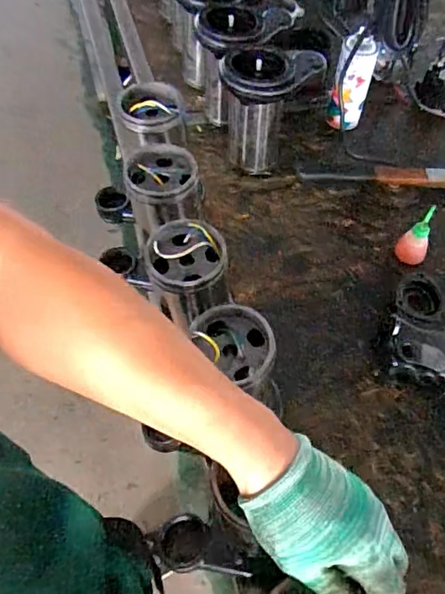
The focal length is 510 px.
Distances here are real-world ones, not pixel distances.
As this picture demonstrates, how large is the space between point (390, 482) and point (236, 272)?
382 millimetres

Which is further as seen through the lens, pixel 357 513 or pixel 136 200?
pixel 136 200

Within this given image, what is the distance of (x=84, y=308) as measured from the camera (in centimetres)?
35.7

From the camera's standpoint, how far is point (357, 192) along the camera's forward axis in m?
0.878

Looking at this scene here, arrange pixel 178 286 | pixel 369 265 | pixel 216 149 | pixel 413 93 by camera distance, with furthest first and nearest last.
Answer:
pixel 413 93 → pixel 216 149 → pixel 369 265 → pixel 178 286

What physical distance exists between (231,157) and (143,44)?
43.4 cm

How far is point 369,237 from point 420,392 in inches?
11.12

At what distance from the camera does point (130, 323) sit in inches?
14.17

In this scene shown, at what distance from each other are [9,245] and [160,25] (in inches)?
36.29

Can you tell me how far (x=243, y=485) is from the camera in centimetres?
35.2

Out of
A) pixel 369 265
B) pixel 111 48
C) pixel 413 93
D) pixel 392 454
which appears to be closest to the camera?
pixel 392 454

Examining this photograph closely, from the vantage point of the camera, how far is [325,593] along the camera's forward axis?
355 mm

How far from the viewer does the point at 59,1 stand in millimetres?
2399

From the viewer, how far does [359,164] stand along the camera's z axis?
2.908ft

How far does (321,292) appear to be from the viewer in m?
0.779

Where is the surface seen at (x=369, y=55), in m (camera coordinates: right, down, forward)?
(0.265, -0.432, 0.892)

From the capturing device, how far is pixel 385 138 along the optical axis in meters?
0.992

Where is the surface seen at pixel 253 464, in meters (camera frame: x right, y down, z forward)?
(0.023, 0.115, 0.349)

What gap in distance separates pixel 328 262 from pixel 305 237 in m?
0.063

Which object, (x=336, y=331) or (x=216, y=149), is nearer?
(x=336, y=331)

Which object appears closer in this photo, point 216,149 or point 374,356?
point 374,356

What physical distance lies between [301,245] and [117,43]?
28.47 inches

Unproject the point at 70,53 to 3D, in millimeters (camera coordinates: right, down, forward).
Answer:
(-618, -1013, 2224)
